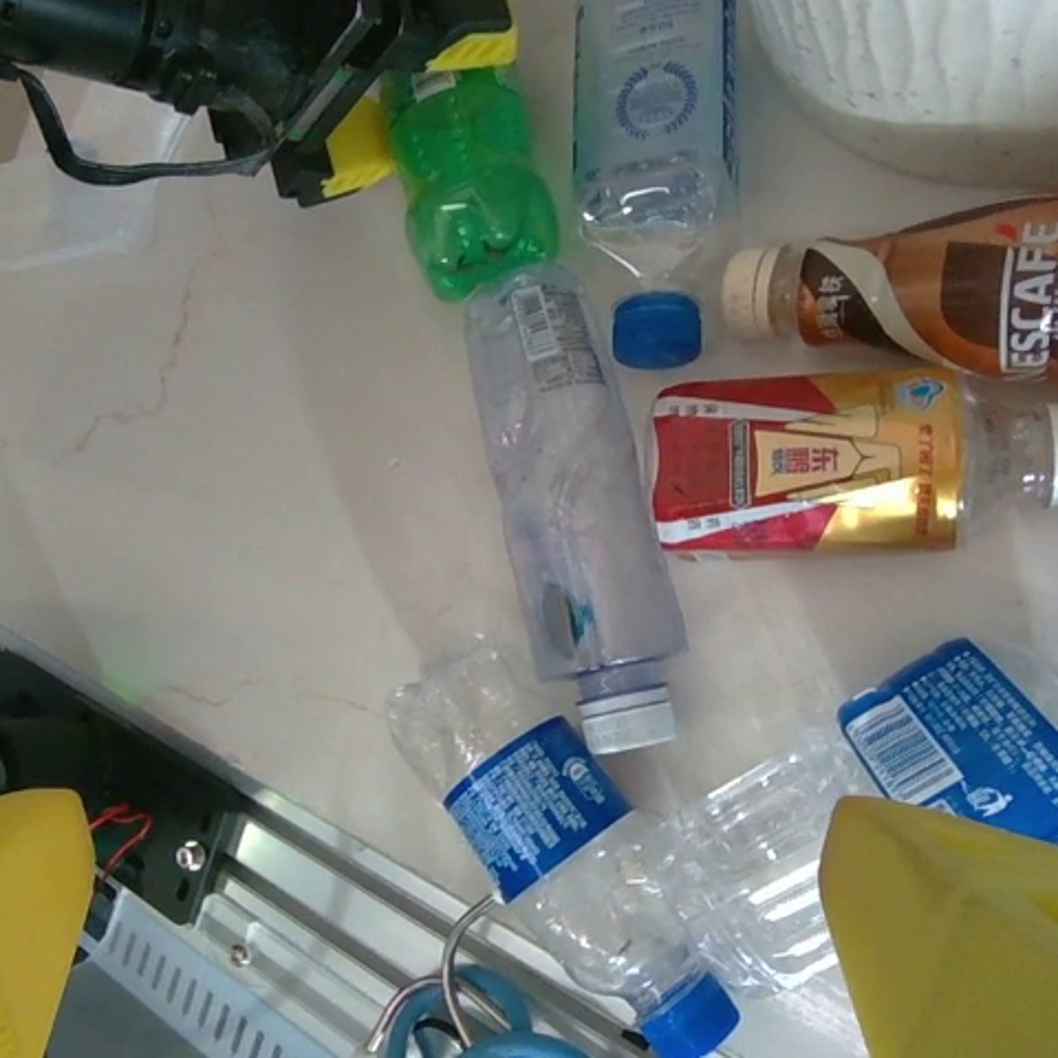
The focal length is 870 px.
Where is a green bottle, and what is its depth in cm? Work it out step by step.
Position in the image: (481, 219)
Edge pixels: (406, 192), (529, 157)
Apparent span = sqrt((529 - 406)**2 + (192 - 157)**2) = 128 px
Physical span ~ 5.2 cm
Depth = focal length * physical span / apparent span = 870 * 5.2 / 128 = 35.3 cm
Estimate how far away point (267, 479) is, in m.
0.435
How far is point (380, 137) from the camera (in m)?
0.366
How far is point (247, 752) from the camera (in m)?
0.418
